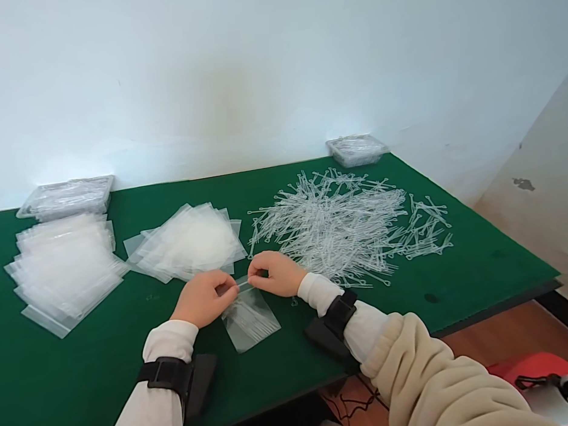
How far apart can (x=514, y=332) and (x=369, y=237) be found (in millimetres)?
1074

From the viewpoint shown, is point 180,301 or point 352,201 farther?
point 352,201

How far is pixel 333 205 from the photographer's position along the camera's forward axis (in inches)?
25.58

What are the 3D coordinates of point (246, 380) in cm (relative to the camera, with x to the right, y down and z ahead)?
(-7.0, 30.9, 44.8)

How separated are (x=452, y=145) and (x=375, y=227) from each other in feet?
2.594

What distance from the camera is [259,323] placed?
16.48 inches

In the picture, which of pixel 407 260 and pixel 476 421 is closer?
pixel 476 421

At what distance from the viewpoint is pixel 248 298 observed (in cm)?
44.9

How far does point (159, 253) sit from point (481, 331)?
53.92 inches

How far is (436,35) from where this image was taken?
1.028 m

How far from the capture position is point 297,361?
0.455m

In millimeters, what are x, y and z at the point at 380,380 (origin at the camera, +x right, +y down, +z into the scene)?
(132, 228, 331)

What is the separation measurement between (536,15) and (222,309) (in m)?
1.605

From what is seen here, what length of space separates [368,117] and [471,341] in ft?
3.634

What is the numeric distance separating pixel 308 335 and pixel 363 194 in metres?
0.402

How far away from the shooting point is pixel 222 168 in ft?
2.539

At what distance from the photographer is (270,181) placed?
73.8 cm

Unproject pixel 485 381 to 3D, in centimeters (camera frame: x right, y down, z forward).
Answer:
(22.7, 19.0, 27.4)

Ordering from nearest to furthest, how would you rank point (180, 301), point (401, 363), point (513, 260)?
point (401, 363), point (180, 301), point (513, 260)

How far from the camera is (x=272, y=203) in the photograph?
659 mm

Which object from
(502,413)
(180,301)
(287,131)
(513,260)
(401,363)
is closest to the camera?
(502,413)

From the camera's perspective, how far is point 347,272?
49.9cm

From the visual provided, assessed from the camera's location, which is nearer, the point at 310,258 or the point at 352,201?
the point at 310,258
